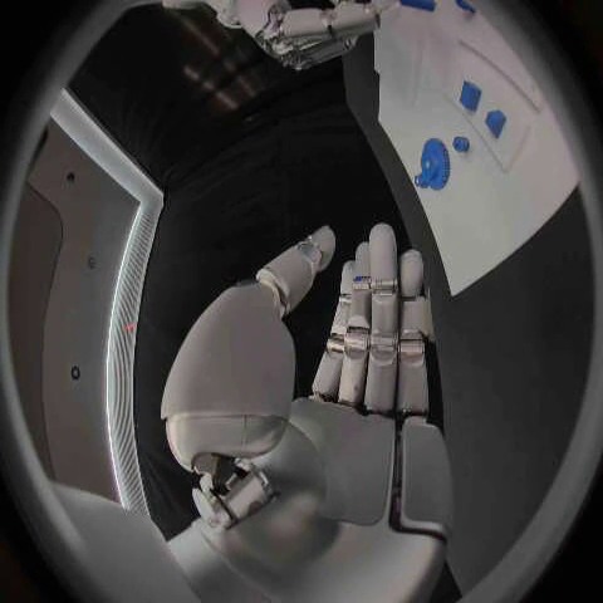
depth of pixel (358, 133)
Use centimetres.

79.0 cm

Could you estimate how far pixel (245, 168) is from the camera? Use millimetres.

975 mm

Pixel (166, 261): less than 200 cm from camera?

yes

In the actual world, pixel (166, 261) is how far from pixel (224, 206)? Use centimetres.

61.3 cm

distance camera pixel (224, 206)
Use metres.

0.954 m

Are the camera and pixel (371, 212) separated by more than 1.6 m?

no

